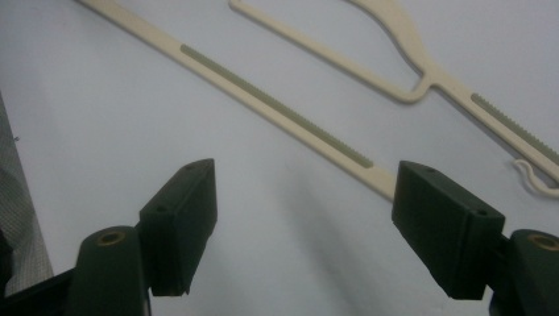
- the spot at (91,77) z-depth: 7.7 inches
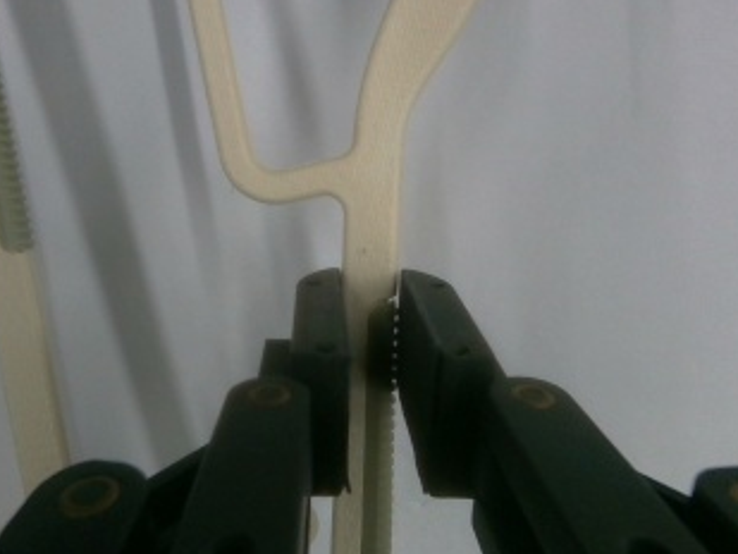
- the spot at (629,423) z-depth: 7.1 inches
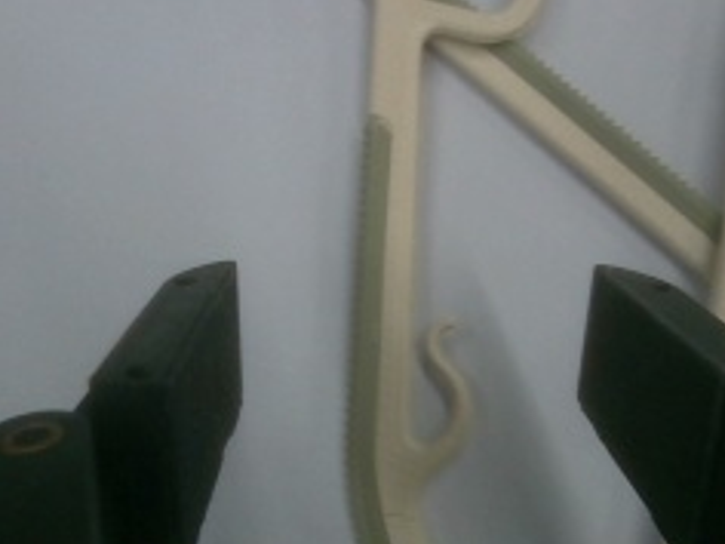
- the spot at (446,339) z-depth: 5.4 inches
